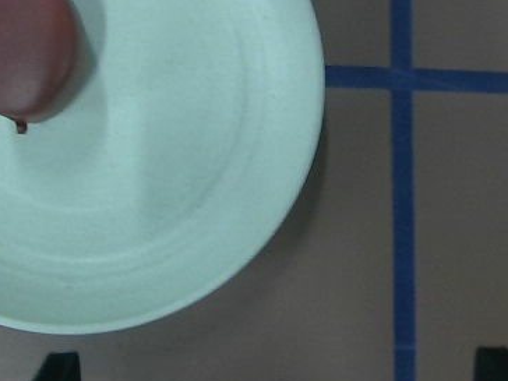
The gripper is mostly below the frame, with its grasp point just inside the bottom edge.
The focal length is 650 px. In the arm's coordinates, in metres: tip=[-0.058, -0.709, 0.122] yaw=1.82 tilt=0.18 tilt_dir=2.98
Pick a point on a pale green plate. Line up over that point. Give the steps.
Pale green plate: pixel (163, 147)
Where the gripper would land: (232, 284)
Offset right in the picture ≈ -0.028 m
Offset up in the picture ≈ 0.059 m
Picture right, in the arm's axes = (cos(yaw), sin(yaw)) = (cos(1.82), sin(1.82)) = (-0.247, 0.969)
Picture up, in the arm's axes = (-sin(yaw), cos(yaw)) = (-0.969, -0.247)
Move = offset right · picture right + offset up · picture up = -0.028 · (-0.247, 0.969) + 0.059 · (-0.969, -0.247) = (-0.050, -0.042) m
Target = tip + move = (-0.058, -0.709) + (-0.050, -0.042) = (-0.108, -0.751) m
Distance to move = √((-0.050)² + (-0.042)²) = 0.065 m
Lined up before the move (within 0.02 m)? 0.065 ≥ 0.02, so no
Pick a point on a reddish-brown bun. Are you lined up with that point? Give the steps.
Reddish-brown bun: pixel (21, 53)
Where the gripper would land: (232, 284)
Offset right in the picture ≈ -0.080 m
Offset up in the picture ≈ 0.093 m
Picture right, in the arm's axes = (cos(yaw), sin(yaw)) = (cos(1.82), sin(1.82)) = (-0.247, 0.969)
Picture up, in the arm's axes = (-sin(yaw), cos(yaw)) = (-0.969, -0.247)
Move = offset right · picture right + offset up · picture up = -0.080 · (-0.247, 0.969) + 0.093 · (-0.969, -0.247) = (-0.070, -0.100) m
Target = tip + move = (-0.058, -0.709) + (-0.070, -0.100) = (-0.128, -0.809) m
Distance to move = √((-0.070)² + (-0.100)²) = 0.122 m
Lined up (within 0.02 m)? 0.122 ≥ 0.02, so no
